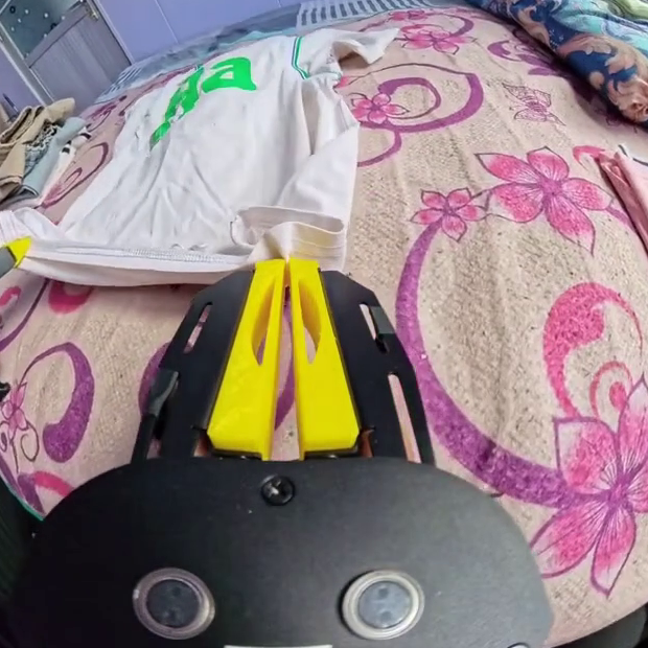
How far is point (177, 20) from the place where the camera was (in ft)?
2.33

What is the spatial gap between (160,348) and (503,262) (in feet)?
0.79

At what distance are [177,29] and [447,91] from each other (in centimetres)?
137.5

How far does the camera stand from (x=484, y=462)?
0.13 metres

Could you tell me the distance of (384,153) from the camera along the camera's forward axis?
238mm

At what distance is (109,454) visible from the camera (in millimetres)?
161

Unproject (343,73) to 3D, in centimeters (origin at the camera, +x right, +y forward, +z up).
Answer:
(3.9, 31.7, 34.7)

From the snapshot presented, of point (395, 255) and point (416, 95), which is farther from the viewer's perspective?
point (416, 95)

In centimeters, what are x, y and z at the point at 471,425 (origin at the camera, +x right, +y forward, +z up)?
(7.6, 14.0, -5.4)

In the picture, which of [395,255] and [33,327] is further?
[33,327]

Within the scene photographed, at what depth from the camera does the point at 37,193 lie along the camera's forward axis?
0.37m

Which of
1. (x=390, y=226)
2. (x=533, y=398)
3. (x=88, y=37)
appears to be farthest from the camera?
(x=88, y=37)

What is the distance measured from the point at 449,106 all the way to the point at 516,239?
0.641 ft

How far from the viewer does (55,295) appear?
239 mm

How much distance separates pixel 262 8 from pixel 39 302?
1.35 meters

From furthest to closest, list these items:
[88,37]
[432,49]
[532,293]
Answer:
[88,37]
[432,49]
[532,293]

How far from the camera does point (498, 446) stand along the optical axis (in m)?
0.13

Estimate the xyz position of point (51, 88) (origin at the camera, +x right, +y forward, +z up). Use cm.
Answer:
(-162.6, 85.7, 133.8)

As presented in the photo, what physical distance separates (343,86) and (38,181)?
61.7cm

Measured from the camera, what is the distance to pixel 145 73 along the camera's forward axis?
67.4 cm

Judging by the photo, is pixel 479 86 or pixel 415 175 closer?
pixel 415 175

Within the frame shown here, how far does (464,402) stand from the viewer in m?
0.15

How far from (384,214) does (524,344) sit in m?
0.13
